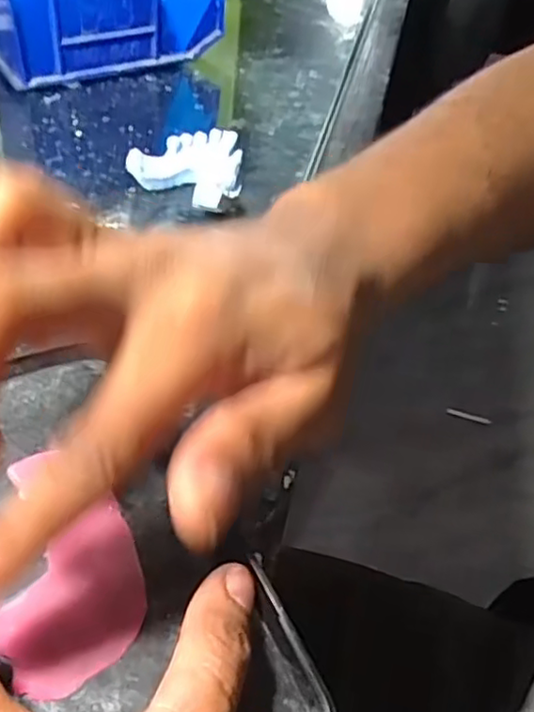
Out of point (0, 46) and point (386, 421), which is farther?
point (386, 421)

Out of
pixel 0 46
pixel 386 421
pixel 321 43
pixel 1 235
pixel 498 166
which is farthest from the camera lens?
pixel 386 421

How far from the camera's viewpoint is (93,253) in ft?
0.539

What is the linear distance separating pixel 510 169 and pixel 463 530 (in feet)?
3.333

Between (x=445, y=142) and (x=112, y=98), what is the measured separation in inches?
11.75

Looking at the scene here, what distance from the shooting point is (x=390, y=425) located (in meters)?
1.317

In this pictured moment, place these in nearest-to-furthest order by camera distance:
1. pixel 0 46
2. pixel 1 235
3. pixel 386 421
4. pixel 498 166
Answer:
pixel 1 235, pixel 498 166, pixel 0 46, pixel 386 421

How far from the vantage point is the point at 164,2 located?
1.624ft

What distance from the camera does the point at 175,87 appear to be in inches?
19.68

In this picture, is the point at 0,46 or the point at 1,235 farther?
the point at 0,46

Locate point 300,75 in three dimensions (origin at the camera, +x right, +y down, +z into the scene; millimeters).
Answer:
(22, -213, 524)

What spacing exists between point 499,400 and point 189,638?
1.390 metres

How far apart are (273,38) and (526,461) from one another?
1014mm

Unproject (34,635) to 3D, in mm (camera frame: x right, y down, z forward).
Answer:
(-68, 82, 170)

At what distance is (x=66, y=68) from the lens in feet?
1.563

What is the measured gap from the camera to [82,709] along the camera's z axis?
0.520ft

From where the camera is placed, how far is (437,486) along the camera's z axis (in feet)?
4.021

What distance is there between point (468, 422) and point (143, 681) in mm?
1307

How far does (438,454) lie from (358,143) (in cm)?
95.1

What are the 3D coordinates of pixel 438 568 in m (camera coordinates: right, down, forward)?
(0.295, 0.376, 1.110)

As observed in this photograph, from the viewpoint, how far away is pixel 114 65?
0.496 metres

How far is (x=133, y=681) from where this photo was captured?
0.167m
